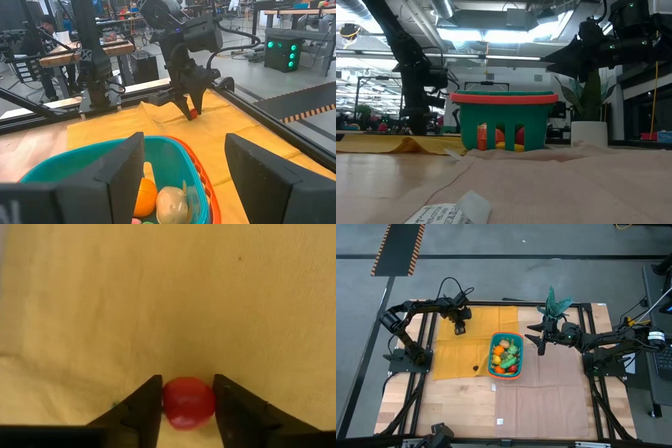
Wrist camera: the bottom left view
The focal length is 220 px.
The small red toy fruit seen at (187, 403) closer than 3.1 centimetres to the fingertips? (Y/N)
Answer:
Y.
